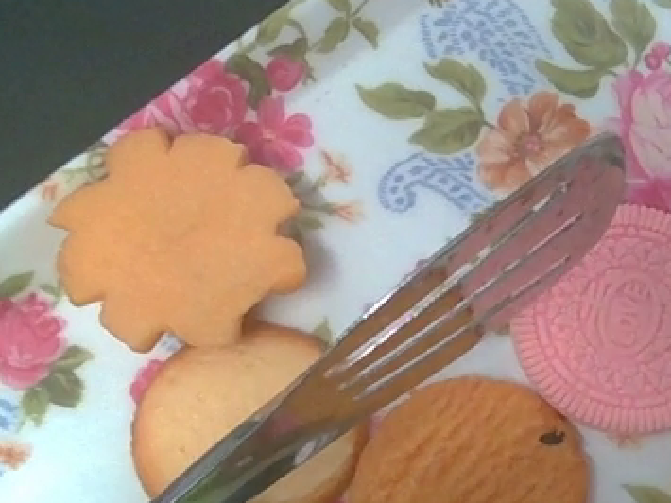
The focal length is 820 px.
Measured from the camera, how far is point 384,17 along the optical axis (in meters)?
0.18

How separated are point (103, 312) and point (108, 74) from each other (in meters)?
0.06

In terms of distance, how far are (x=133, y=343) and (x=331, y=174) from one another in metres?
0.05

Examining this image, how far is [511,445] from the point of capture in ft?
0.47

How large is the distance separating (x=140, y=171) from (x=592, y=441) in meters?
0.10

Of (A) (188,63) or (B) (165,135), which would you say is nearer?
(B) (165,135)

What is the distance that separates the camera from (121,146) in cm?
15.7

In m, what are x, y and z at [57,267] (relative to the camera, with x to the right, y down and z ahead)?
(-0.049, 0.003, 0.150)

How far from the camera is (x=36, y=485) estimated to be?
0.15 m

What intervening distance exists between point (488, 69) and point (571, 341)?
62 millimetres

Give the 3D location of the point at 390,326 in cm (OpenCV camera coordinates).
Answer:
(0.8, 1.0, 11.3)

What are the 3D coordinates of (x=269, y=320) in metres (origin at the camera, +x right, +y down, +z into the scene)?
(-0.013, 0.014, 0.161)

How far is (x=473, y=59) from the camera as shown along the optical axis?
0.576 feet

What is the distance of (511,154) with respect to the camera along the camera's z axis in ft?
0.55

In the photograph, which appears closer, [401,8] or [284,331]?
[284,331]

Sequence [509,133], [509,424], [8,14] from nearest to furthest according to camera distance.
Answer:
[509,424], [509,133], [8,14]

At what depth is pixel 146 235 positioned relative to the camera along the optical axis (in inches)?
6.02

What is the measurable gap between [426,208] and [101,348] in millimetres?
70

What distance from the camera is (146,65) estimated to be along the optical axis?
0.18m

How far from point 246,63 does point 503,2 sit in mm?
58

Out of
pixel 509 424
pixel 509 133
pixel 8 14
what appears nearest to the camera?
pixel 509 424

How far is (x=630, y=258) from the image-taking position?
0.500ft

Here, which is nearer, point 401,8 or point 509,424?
point 509,424
